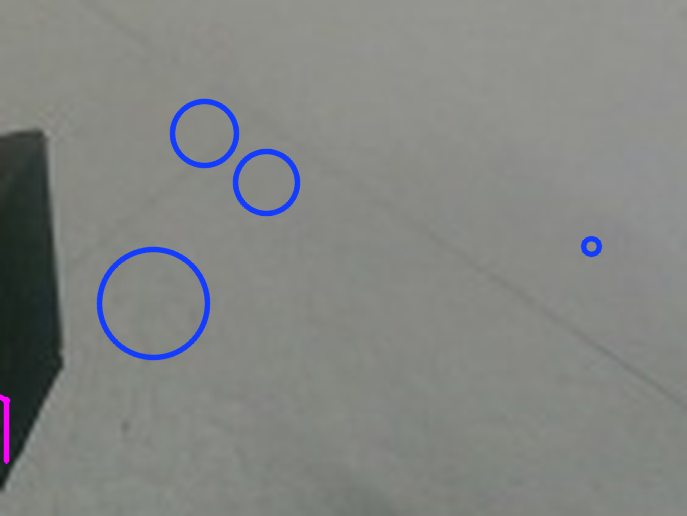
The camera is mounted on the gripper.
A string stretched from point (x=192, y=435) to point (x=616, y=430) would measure 6.2 centimetres.
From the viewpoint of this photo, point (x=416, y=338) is 16.7 centimetres away.
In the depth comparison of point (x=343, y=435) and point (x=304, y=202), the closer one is point (x=343, y=435).
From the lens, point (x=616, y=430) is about 16.2 centimetres away.
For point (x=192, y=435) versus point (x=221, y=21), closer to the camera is point (x=192, y=435).
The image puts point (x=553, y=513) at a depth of 15.3 centimetres.
